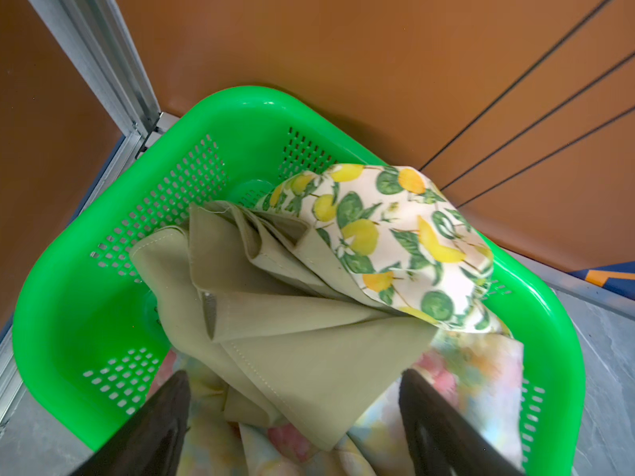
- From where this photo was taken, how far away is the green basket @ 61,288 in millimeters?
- Around 165 millimeters.
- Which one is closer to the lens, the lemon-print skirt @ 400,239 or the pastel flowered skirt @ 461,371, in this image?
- It looks like the lemon-print skirt is nearer.
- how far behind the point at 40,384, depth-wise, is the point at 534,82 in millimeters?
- Depth difference is 48 millimeters.
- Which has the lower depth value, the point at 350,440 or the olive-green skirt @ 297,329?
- The olive-green skirt @ 297,329 is closer to the camera.
